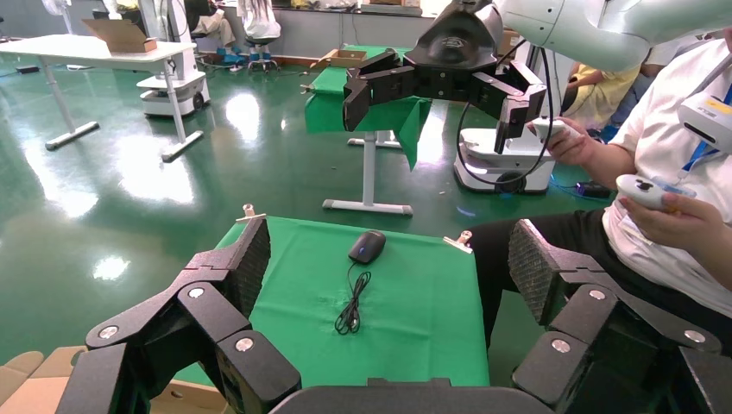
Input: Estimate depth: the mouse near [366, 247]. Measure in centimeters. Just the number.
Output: 82.4
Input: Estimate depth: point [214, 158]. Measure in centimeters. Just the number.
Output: 286.2
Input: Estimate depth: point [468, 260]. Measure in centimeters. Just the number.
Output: 84.0
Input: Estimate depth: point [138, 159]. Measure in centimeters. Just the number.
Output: 279.8
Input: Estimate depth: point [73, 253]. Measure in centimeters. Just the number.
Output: 193.0
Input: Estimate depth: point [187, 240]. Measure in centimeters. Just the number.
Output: 206.0
